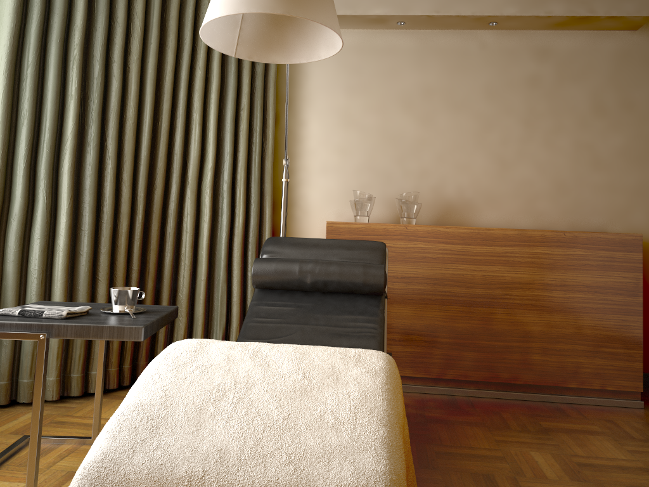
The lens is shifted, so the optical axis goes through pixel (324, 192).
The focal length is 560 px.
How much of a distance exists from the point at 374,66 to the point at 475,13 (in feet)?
2.26

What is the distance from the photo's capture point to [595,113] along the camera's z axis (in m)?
3.45

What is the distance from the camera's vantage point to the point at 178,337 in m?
3.05

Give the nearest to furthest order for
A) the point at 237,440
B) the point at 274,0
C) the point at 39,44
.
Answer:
the point at 237,440 < the point at 274,0 < the point at 39,44

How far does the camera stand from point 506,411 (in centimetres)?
272

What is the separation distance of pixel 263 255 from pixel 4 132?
1270 millimetres

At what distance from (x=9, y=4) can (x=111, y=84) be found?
1.77ft

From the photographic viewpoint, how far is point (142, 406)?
118 centimetres

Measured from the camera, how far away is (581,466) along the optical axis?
81.6 inches

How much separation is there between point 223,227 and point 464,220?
1.47m

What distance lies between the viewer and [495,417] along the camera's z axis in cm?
262

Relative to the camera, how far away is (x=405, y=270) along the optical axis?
120 inches

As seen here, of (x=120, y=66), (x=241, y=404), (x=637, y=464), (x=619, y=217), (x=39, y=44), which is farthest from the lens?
(x=619, y=217)

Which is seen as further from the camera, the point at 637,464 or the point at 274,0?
the point at 637,464

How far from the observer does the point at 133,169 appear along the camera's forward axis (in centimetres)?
287

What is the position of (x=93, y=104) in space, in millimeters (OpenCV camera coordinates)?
(-1124, -432, 2725)

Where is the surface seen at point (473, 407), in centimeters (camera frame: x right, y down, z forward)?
(74, 106, 277)

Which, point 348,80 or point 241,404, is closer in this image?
point 241,404

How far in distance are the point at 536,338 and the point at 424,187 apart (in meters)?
1.09

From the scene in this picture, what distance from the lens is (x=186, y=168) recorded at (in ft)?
10.2

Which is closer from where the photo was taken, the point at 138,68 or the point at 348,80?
the point at 138,68

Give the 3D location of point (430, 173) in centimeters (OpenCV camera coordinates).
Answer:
(67, -12, 352)

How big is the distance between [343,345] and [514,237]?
53.2 inches
